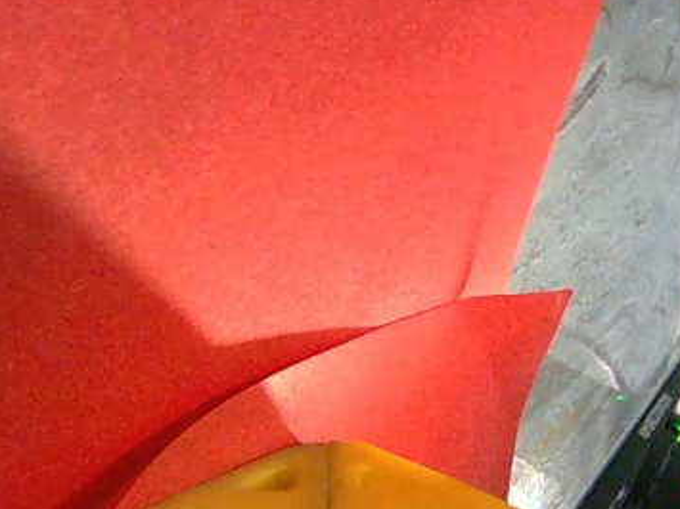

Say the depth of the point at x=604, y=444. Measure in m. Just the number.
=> 0.32
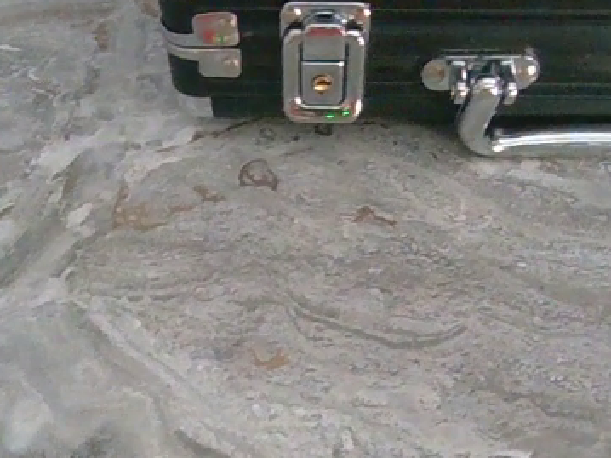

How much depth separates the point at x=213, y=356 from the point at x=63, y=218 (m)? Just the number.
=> 0.04
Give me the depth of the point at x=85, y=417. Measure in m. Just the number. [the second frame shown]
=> 0.17
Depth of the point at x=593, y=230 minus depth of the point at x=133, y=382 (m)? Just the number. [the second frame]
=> 0.04
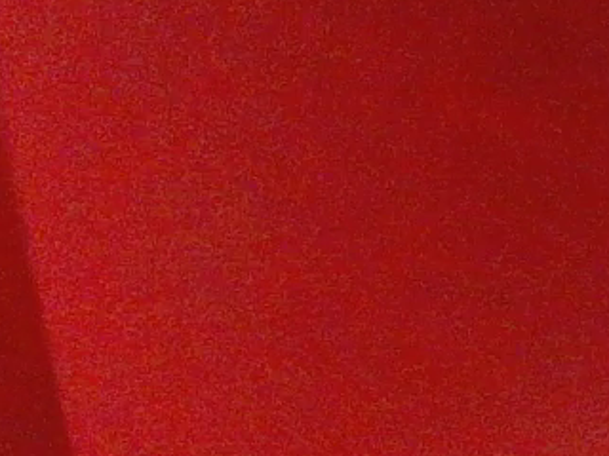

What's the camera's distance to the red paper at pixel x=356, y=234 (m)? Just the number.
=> 0.06
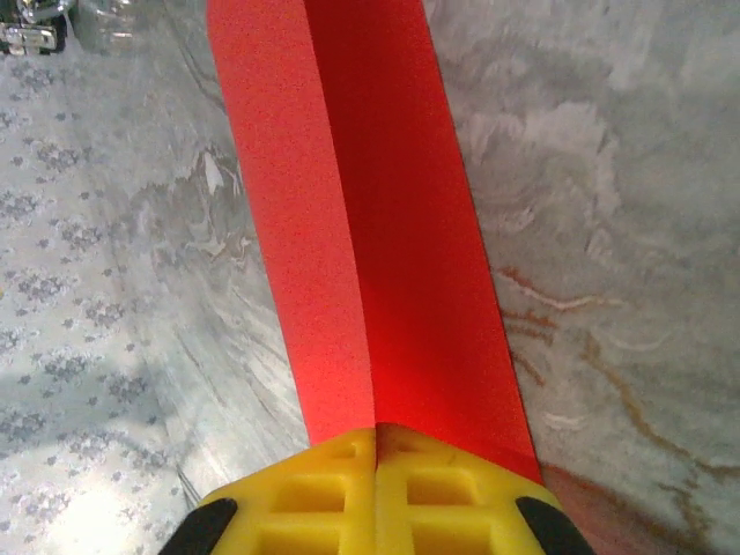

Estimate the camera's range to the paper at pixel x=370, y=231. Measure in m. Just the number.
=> 0.09
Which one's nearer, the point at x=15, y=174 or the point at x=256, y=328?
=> point at x=256, y=328
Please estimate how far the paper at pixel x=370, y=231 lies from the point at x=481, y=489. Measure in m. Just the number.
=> 0.05
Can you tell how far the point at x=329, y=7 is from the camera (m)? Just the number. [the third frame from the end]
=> 0.20
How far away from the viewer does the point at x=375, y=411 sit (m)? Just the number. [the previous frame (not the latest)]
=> 0.07
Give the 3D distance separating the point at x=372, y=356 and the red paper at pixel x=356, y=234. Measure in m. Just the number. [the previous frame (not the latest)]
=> 0.01
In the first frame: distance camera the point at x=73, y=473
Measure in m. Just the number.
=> 0.06
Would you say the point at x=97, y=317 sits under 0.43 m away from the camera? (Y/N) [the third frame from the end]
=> Y.
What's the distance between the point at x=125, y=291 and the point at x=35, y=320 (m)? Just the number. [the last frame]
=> 0.12
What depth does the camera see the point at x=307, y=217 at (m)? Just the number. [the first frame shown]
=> 0.08
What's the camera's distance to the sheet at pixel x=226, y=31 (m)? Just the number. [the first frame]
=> 0.06
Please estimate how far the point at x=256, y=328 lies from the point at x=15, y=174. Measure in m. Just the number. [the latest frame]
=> 0.61
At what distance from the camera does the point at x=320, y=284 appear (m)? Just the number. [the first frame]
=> 0.08
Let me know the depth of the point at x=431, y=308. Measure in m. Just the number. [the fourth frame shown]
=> 0.09
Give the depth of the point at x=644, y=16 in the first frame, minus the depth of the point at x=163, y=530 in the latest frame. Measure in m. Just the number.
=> -0.53
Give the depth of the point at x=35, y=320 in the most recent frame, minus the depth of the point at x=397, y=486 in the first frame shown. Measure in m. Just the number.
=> 0.52
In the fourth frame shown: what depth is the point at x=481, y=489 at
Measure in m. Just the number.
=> 0.07
